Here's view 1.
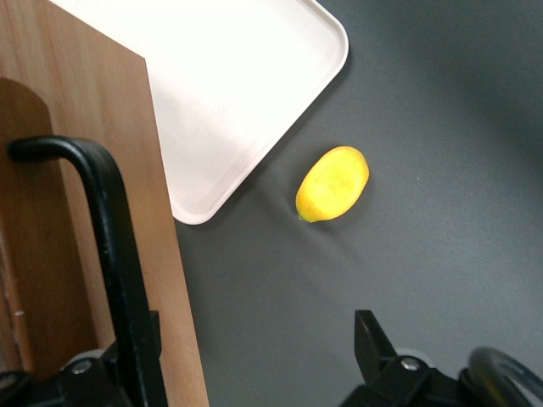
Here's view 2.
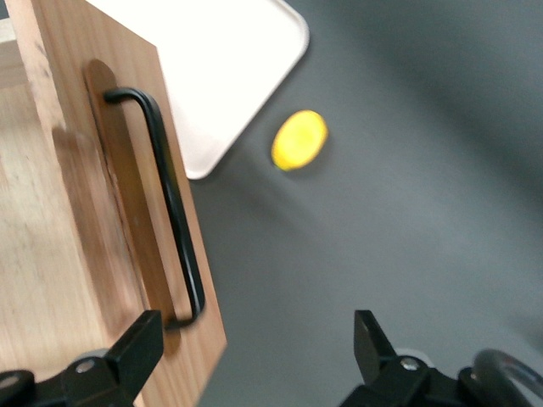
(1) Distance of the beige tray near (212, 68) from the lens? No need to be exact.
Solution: Roughly 45 cm from the viewpoint.
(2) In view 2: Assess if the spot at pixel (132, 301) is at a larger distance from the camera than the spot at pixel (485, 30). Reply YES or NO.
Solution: NO
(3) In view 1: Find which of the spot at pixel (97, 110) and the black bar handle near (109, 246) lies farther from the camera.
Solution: The spot at pixel (97, 110), it's more distant.
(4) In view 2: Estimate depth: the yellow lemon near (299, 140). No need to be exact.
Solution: Around 42 cm.
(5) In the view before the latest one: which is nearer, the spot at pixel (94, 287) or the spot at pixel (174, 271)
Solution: The spot at pixel (94, 287) is nearer the lens.
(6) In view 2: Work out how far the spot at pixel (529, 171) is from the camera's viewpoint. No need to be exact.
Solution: Somewhere near 42 cm.
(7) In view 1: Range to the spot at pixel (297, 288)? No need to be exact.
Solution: 37 cm from the camera.
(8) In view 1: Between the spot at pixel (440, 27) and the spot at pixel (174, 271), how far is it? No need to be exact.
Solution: 33 cm or so.
